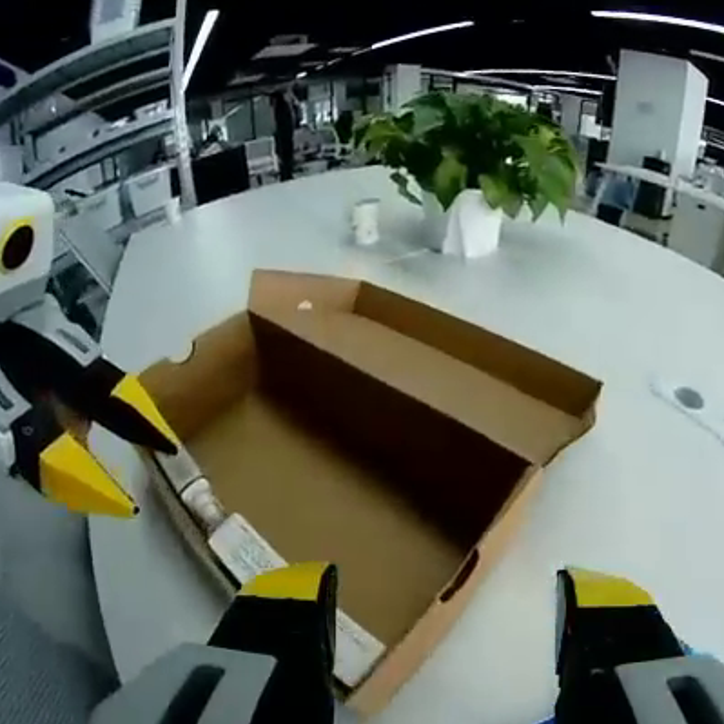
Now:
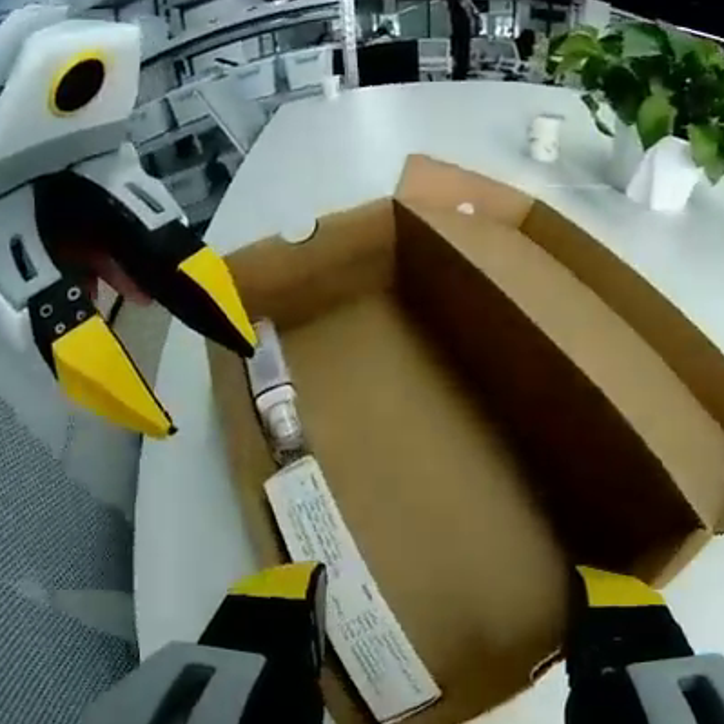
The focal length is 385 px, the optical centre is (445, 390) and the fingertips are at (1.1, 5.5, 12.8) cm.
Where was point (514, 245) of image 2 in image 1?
[352, 325]
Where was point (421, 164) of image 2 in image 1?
[263, 277]
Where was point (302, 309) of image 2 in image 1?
[196, 416]
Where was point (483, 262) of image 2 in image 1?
[330, 345]
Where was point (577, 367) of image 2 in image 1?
[426, 404]
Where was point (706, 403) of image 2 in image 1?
[538, 395]
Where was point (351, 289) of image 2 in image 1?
[230, 392]
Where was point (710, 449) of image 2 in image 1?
[548, 424]
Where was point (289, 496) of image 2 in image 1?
[228, 541]
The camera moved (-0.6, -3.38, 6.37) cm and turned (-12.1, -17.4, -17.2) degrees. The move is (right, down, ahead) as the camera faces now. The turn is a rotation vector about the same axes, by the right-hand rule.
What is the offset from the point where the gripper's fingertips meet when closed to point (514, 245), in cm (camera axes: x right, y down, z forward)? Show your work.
Match in image 1: (352, 325)
Lens distortion: too large to triangulate
Estimated depth ≈ 30.7 cm
Right of the camera ≈ 5.8 cm
Down from the camera ≈ -12.3 cm
From the fingertips = (right, down, depth) - fingertips = (5.8, -12.3, 30.7) - (1.1, 5.5, 12.8) = (4.7, -17.8, 17.9) cm
Would the fingertips close on that exact spot? no
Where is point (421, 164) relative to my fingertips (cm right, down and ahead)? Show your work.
Match in image 1: (263, 277)
Lens distortion: too large to triangulate
Estimated depth ≈ 25.9 cm
Right of the camera ≈ -1.9 cm
Down from the camera ≈ -17.4 cm
From the fingertips = (right, down, depth) - fingertips = (-1.9, -17.4, 25.9) - (1.1, 5.5, 12.8) = (-3.0, -22.9, 13.1) cm
Would the fingertips close on that exact spot? no
